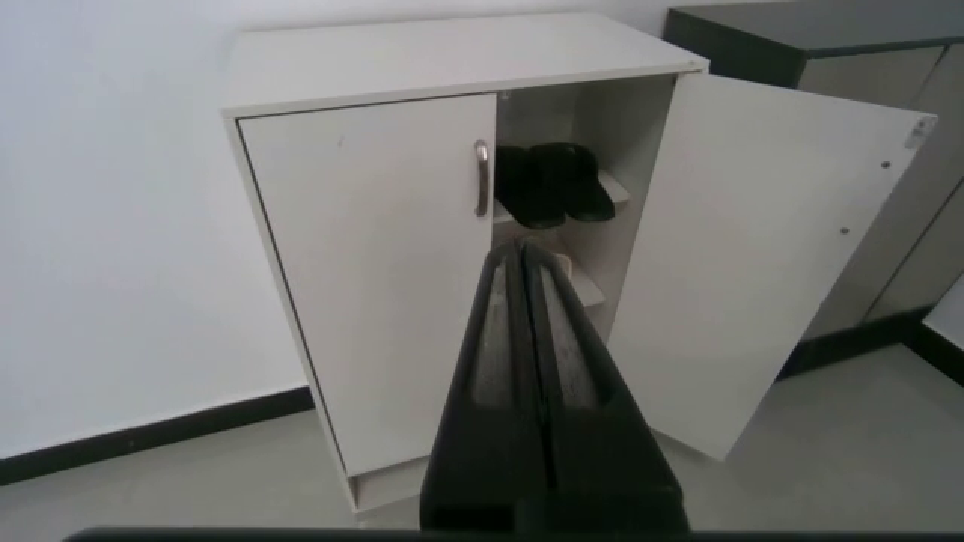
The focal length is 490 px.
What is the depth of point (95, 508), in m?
0.846
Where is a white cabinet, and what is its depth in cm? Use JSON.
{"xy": [437, 60], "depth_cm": 47.3}
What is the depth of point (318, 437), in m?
0.952
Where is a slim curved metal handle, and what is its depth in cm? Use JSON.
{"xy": [482, 178], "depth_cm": 48.2}
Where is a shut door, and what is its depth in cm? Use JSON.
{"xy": [369, 271], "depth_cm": 51.2}
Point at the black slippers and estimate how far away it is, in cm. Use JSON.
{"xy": [555, 181], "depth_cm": 66.5}
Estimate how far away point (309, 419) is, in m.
0.981
